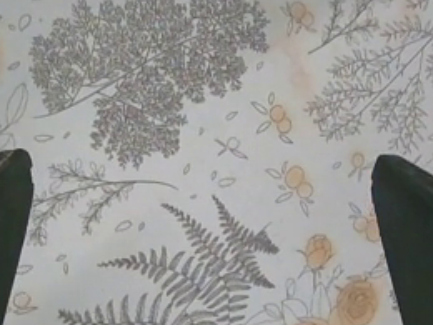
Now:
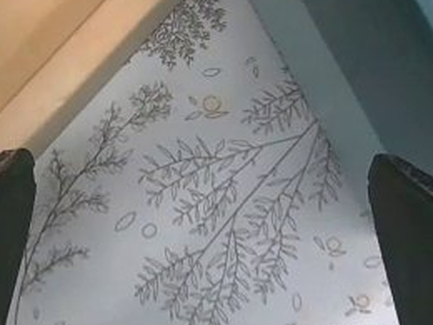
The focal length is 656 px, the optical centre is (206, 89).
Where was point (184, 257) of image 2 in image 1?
out of view
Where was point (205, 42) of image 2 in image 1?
out of view
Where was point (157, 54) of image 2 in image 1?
out of view
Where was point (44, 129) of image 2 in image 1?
out of view
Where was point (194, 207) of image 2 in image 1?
out of view
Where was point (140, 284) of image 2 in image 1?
out of view
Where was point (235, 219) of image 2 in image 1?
out of view
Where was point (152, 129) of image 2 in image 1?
out of view
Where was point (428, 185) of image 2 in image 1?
on the gripper
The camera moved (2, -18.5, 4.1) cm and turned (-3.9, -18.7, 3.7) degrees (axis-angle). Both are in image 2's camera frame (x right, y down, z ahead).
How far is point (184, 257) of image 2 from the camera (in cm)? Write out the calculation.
In image 1: out of view, so can't triangulate
Depth by eye ≈ 28.8 cm
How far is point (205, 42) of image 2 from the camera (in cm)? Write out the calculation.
In image 1: out of view, so can't triangulate
Depth by eye ≈ 29.2 cm
